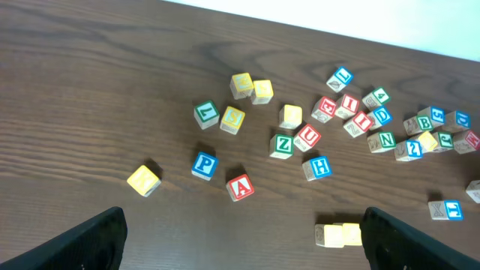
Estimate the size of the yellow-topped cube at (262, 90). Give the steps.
Physical size ~ 3.9 cm
Opposite edges: (262, 80), (262, 103)
Size in pixels = 103 - 80 = 23 px
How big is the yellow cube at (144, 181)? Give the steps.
Physical size ~ 3.4 cm
Opposite edges: (135, 172), (152, 190)
Size in pixels = sqrt((152 - 135)**2 + (190 - 172)**2) = 25 px
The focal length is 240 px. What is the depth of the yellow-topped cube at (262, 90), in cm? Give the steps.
Distance from the camera = focal length * physical size / size in pixels = 240 * 3.9 / 23 = 40.7 cm
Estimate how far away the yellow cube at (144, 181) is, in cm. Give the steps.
Distance from the camera = focal length * physical size / size in pixels = 240 * 3.4 / 25 = 32.6 cm
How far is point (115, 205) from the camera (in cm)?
33.9
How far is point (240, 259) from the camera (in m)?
0.34
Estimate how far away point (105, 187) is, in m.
0.34
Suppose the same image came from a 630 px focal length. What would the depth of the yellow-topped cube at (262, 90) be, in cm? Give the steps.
Distance from the camera = focal length * physical size / size in pixels = 630 * 3.9 / 23 = 106.8 cm
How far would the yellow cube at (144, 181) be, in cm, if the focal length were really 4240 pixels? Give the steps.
Distance from the camera = focal length * physical size / size in pixels = 4240 * 3.4 / 25 = 576.6 cm
